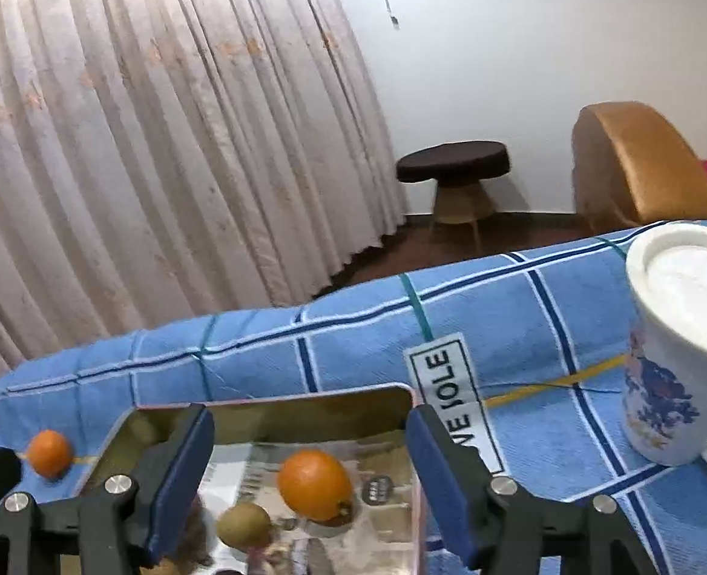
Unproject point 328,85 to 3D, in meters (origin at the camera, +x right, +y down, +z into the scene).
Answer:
(-0.106, -1.093, 1.801)

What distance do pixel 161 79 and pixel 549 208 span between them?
2.161m

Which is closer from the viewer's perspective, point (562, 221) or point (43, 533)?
point (43, 533)

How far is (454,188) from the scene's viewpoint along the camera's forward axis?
1.790m

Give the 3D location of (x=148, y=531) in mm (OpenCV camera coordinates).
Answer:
(-40, 50, 55)

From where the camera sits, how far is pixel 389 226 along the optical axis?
2303 mm

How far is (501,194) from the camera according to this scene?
2.178 metres

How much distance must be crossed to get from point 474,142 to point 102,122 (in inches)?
70.97

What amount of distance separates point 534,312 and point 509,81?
2145 mm

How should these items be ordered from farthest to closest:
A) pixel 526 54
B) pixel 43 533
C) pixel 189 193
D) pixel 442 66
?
pixel 442 66
pixel 526 54
pixel 189 193
pixel 43 533

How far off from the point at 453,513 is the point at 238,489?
0.169 m

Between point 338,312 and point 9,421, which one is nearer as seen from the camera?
point 338,312

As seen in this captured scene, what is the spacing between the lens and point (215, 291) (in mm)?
1332

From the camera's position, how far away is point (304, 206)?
5.486 ft

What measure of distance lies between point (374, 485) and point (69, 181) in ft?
3.831

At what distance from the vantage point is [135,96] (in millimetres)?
988

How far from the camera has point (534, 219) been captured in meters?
2.085

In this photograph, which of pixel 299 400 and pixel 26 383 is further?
pixel 26 383

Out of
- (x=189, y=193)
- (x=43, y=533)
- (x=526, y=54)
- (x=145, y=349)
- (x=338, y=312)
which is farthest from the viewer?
(x=526, y=54)

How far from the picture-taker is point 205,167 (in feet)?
3.875

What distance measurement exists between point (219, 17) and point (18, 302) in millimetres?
1353

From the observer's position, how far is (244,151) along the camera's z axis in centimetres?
137.3

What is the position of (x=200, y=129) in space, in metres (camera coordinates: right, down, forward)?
(-0.540, -0.586, 1.188)
